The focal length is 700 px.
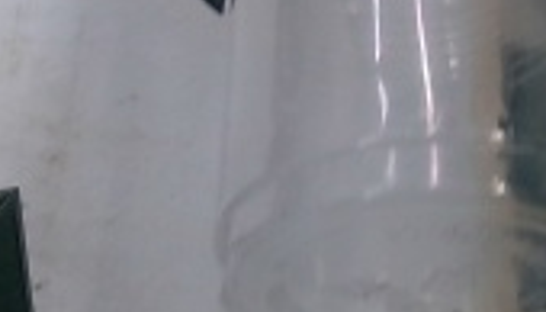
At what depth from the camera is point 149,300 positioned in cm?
21.7

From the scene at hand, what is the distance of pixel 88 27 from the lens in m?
0.25

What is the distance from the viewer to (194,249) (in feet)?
0.74

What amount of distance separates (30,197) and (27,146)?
1.8cm

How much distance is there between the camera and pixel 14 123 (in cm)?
23.7

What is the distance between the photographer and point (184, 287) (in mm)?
220

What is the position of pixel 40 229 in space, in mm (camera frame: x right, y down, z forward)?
(-75, 24, 223)

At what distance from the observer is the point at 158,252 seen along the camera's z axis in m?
0.22

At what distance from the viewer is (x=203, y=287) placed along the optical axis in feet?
0.72

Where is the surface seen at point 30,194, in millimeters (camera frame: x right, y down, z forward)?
(-80, 13, 228)

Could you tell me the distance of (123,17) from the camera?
256 mm

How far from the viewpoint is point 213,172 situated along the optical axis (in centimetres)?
23.6

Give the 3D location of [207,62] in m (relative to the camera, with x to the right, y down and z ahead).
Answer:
(-0.023, -0.033, 0.252)
